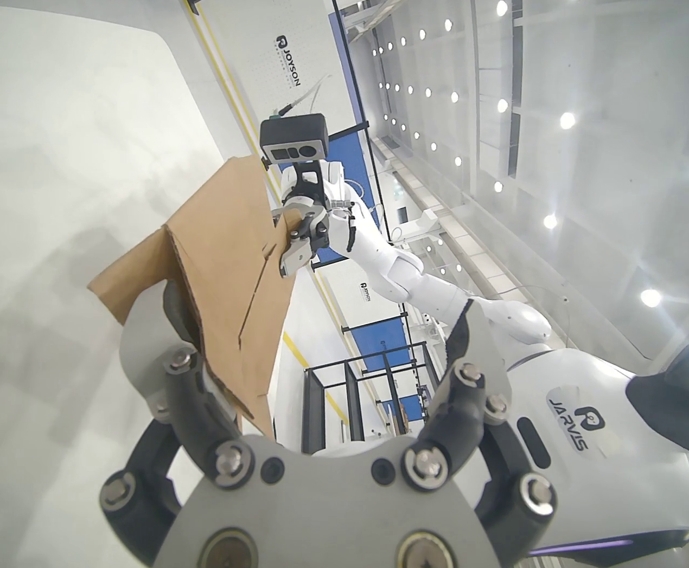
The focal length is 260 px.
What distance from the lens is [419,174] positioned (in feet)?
22.36

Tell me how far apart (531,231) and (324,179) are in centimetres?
539.6

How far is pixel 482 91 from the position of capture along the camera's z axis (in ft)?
14.93

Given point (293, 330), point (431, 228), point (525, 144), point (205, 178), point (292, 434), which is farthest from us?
point (431, 228)

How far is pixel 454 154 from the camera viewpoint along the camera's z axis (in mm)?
5916

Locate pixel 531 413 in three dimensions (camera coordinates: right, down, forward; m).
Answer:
(0.273, 0.189, 0.373)

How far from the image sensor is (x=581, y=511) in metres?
0.29

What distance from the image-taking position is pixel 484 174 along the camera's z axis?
523.3 centimetres

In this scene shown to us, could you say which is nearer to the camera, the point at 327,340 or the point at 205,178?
the point at 205,178

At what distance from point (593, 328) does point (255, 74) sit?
5.47 m

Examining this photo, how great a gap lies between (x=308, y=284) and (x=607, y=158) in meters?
3.96

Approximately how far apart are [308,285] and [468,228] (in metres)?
4.50

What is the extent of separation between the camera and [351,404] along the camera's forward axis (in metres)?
2.11

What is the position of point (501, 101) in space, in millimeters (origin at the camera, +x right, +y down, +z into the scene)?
(2598, -3024, 4273)

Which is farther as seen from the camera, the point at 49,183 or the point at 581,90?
the point at 581,90

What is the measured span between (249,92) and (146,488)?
309.2 centimetres

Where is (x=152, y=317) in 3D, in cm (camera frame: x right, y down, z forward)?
(-6.3, 1.1, 7.9)

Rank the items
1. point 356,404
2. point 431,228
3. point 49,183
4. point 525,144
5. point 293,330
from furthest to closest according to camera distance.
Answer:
point 431,228
point 525,144
point 293,330
point 356,404
point 49,183

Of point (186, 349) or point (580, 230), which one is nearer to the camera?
point (186, 349)

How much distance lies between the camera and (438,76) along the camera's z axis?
537.7 centimetres

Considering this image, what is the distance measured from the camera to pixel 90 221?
213 mm

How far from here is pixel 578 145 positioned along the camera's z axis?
11.006ft

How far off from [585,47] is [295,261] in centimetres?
474.2
